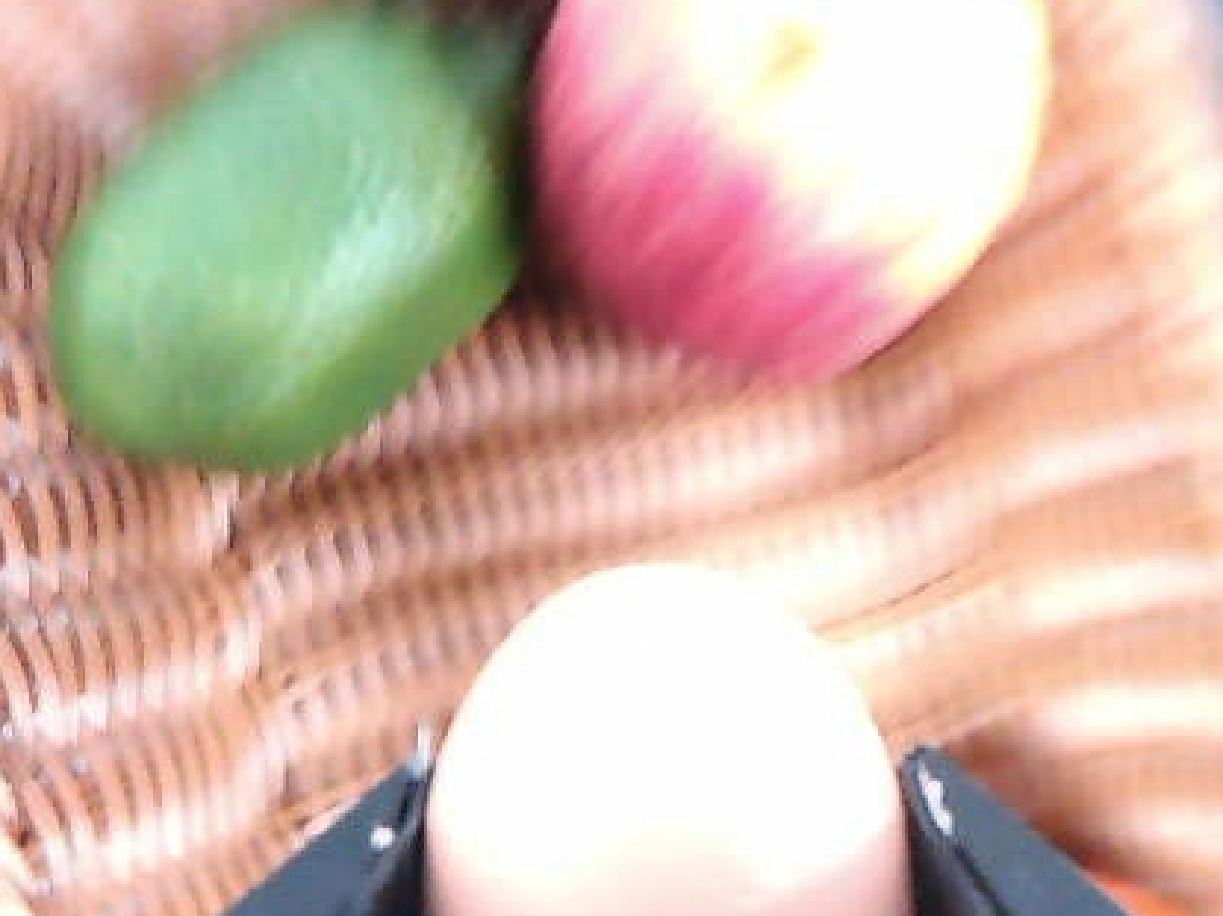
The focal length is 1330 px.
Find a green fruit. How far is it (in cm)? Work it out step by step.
Pixel: (299, 242)
Endpoints: (85, 426), (517, 51)
Span in the image = √((517 - 85)² + (426 - 51)²) = 572 px
Actual span ≈ 8.6 cm
Distance = focal length × actual span / span in the image = 1330 × 8.6 / 572 = 20.0 cm
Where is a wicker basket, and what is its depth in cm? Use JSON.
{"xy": [1071, 522], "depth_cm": 22.1}
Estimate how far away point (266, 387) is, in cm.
19.2
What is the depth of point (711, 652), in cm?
11.1
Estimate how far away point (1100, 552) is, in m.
0.216
